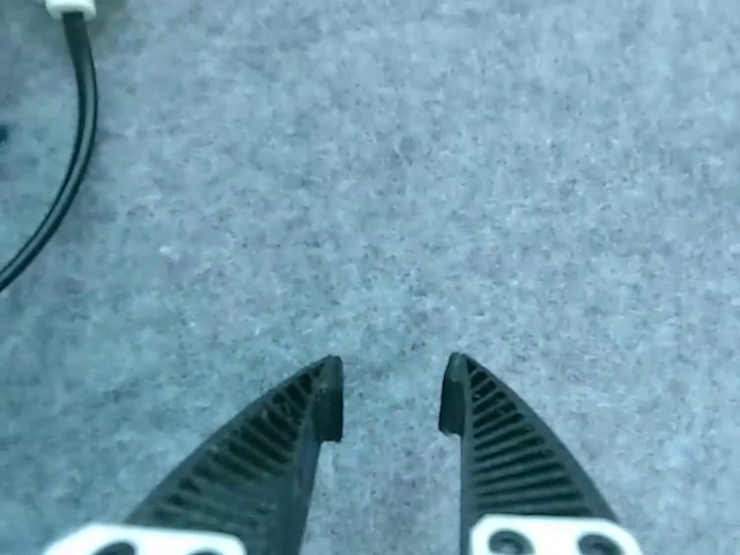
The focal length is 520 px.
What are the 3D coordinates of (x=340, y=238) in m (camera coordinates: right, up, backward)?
(-0.011, 0.011, -0.140)

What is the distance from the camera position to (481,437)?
0.097 meters

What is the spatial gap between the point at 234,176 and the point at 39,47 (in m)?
0.064

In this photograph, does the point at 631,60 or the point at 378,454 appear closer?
the point at 378,454

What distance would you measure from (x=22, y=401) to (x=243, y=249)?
64 mm

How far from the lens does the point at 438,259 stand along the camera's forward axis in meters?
0.141

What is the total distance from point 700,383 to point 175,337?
14.0 cm

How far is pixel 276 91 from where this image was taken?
14.5 centimetres

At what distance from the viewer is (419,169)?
5.70 inches

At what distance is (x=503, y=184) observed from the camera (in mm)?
146

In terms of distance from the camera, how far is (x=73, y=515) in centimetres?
12.4

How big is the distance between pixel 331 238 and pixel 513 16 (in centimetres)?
8.7

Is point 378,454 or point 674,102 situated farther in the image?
point 674,102

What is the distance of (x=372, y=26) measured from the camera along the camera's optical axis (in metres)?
0.151

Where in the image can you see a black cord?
(84,135)

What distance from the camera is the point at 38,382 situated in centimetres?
12.8

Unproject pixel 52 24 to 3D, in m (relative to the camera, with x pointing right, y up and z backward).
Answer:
(-0.091, 0.070, -0.143)
